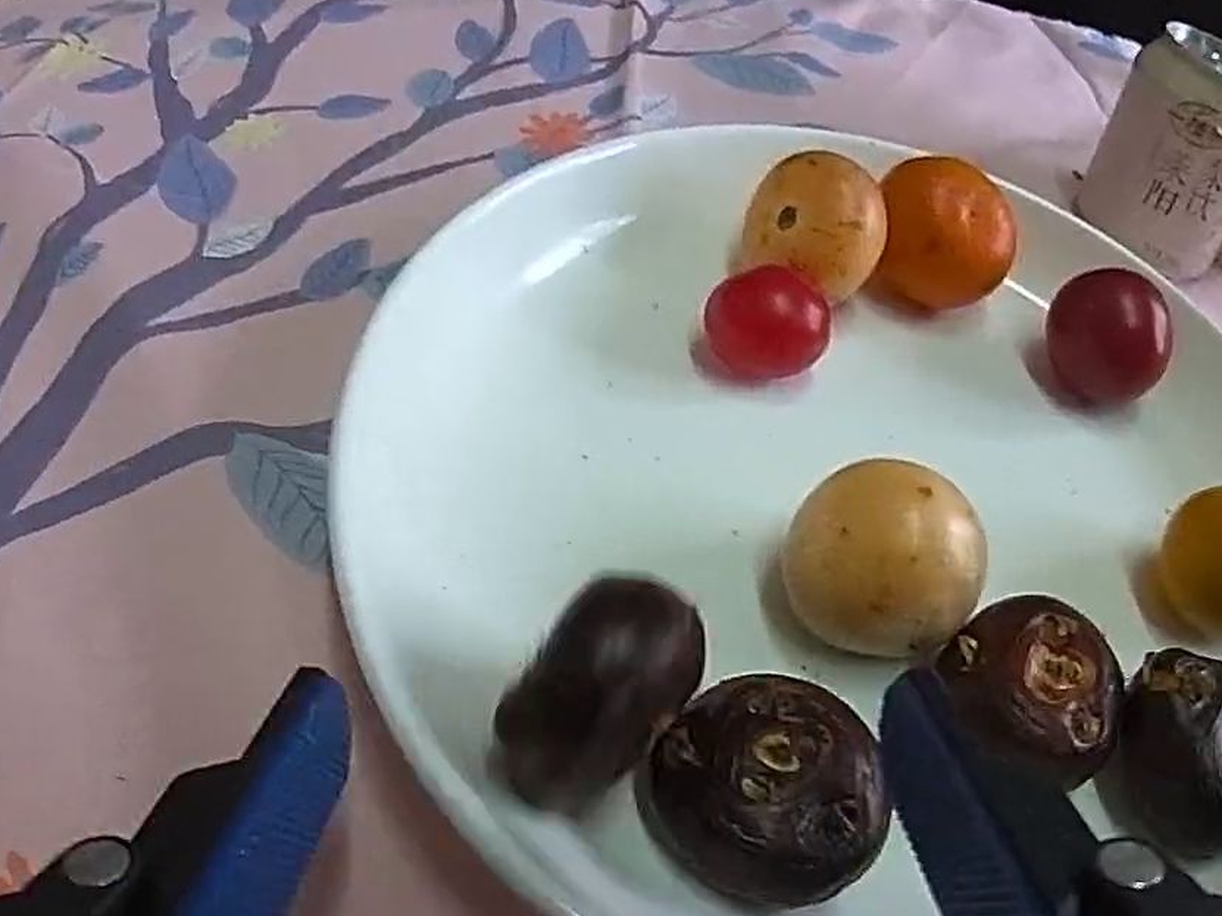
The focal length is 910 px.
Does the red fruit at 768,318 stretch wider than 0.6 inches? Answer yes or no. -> yes
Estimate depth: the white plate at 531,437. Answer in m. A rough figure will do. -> Estimated at 0.21 metres.
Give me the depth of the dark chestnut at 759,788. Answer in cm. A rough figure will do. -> That's 14 centimetres.
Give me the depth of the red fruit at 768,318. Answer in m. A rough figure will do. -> Roughly 0.22 metres from the viewpoint.
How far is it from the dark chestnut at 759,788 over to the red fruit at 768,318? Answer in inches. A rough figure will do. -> That's roughly 5 inches.
